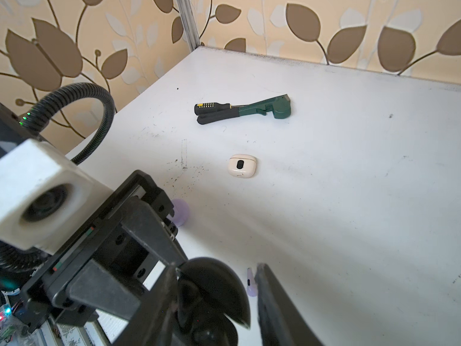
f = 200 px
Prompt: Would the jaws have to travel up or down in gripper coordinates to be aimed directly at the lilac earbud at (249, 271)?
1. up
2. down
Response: 2

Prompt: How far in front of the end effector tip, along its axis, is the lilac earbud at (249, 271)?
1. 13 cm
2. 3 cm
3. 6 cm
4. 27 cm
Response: 1

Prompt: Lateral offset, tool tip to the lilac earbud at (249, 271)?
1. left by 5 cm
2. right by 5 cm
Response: 2

